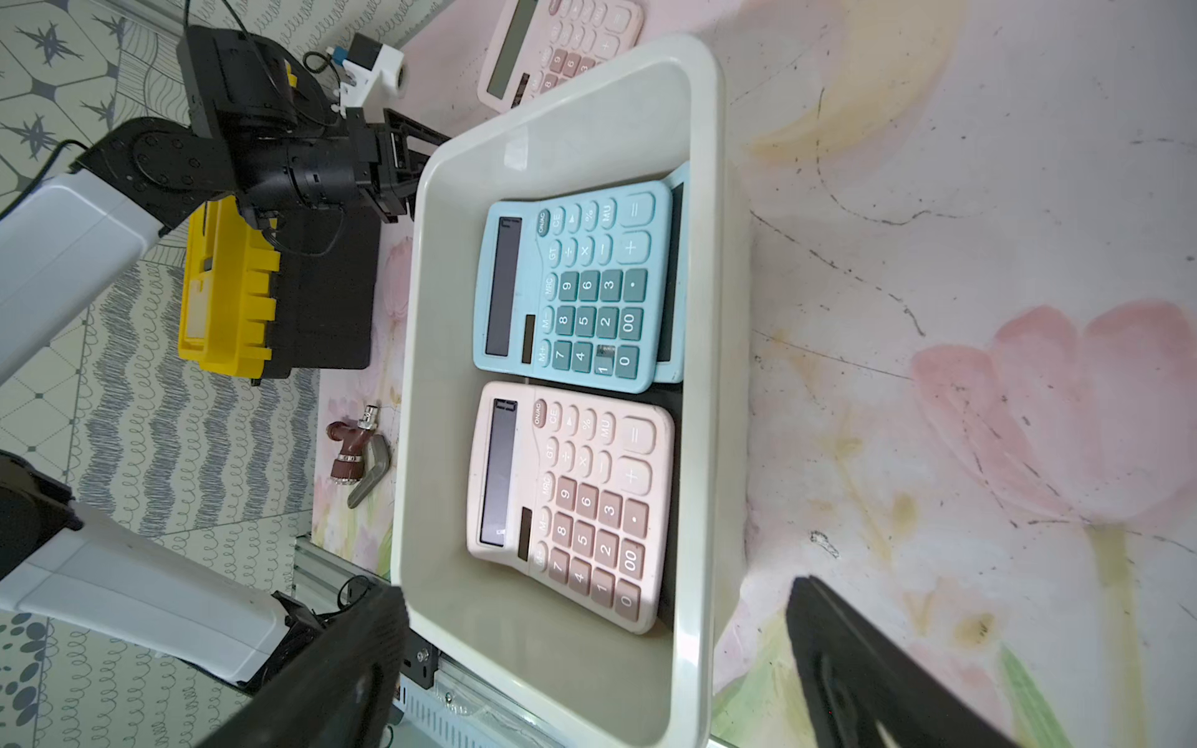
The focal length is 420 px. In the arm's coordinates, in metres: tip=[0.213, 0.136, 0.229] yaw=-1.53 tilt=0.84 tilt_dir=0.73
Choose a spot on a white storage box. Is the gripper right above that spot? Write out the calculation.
White storage box: at (621, 689)
Spot straight below the gripper: (713, 538)
Offset right in the image ≈ -0.057 m
Offset up in the image ≈ -0.078 m
Image right, in the arm's axes = (cos(yaw), sin(yaw)) = (cos(-1.53), sin(-1.53)) = (0.041, -0.999)
Image up, in the arm's axes = (-sin(yaw), cos(yaw)) = (0.999, 0.041)
Move = offset right · image right + offset up · image up = -0.057 · (0.041, -0.999) + (-0.078) · (0.999, 0.041) = (-0.080, 0.054) m
New position = tip + move = (0.213, 0.136) + (-0.080, 0.054) = (0.133, 0.190) m
Distance to move = √((-0.080)² + 0.054²) = 0.097 m
Lined up (within 0.02 m)? 0.097 ≥ 0.02, so no
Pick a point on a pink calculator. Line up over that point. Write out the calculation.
Pink calculator: at (571, 458)
Spot straight below the gripper: (713, 538)
Offset right in the image ≈ -0.111 m
Offset up in the image ≈ 0.021 m
Image right, in the arm's axes = (cos(yaw), sin(yaw)) = (cos(-1.53), sin(-1.53)) = (0.041, -0.999)
Image up, in the arm's axes = (-sin(yaw), cos(yaw)) = (0.999, 0.041)
Move = offset right · image right + offset up · image up = -0.111 · (0.041, -0.999) + 0.021 · (0.999, 0.041) = (0.016, 0.112) m
New position = tip + move = (0.213, 0.136) + (0.016, 0.112) = (0.229, 0.248) m
Distance to move = √(0.016² + 0.112²) = 0.113 m
Lined up already (within 0.02 m)? 0.113 ≥ 0.02, so no
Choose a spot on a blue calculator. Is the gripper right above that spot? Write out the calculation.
Blue calculator: at (575, 253)
Spot straight below the gripper: (713, 538)
Offset right in the image ≈ -0.106 m
Offset up in the image ≈ 0.145 m
Image right, in the arm's axes = (cos(yaw), sin(yaw)) = (cos(-1.53), sin(-1.53)) = (0.041, -0.999)
Image up, in the arm's axes = (-sin(yaw), cos(yaw)) = (0.999, 0.041)
Move = offset right · image right + offset up · image up = -0.106 · (0.041, -0.999) + 0.145 · (0.999, 0.041) = (0.141, 0.112) m
New position = tip + move = (0.213, 0.136) + (0.141, 0.112) = (0.354, 0.248) m
Distance to move = √(0.141² + 0.112²) = 0.180 m
Lined up (within 0.02 m)? 0.180 ≥ 0.02, so no
